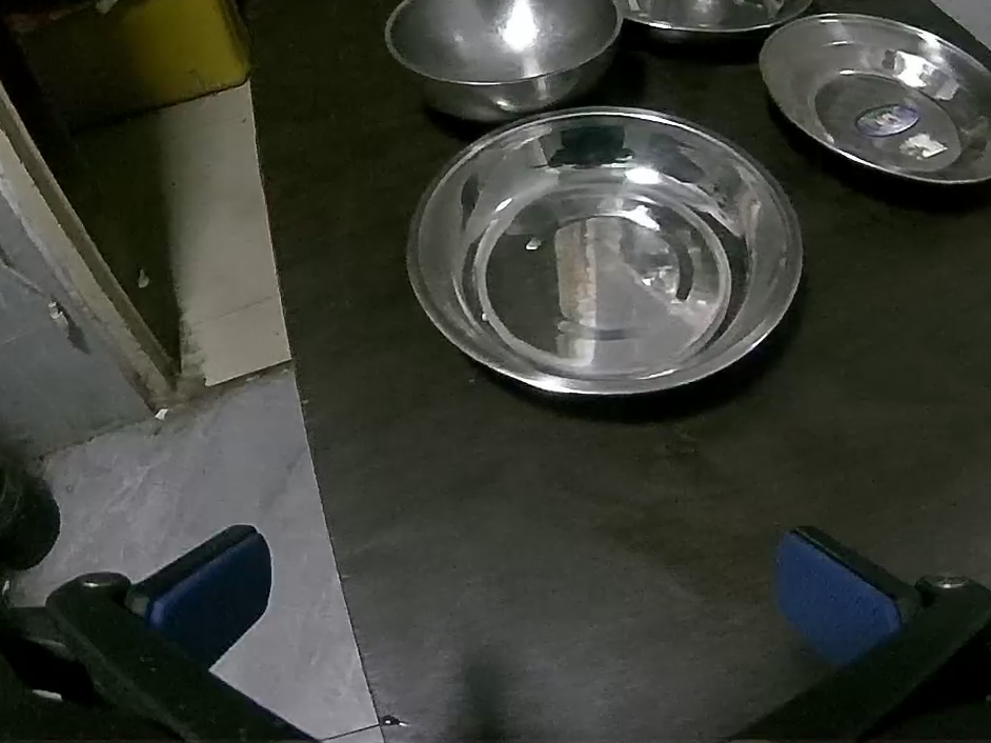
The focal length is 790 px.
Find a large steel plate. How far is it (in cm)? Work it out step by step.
Location: (605, 248)
Opposite edges: (406, 253), (803, 253)
Size in pixels = 803 - 406 = 397 px
Physical size ≈ 16.3 cm
Distance = focal length * physical size / size in pixels = 790 * 16.3 / 397 = 32.4 cm
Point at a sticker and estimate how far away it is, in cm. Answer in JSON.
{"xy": [890, 116], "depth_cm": 41.1}
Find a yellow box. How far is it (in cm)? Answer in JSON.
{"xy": [135, 40], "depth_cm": 145.3}
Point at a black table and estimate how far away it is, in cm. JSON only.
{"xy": [620, 494], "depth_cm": 28.3}
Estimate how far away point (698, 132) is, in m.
0.357
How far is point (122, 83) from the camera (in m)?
1.518
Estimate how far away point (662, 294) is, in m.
0.325
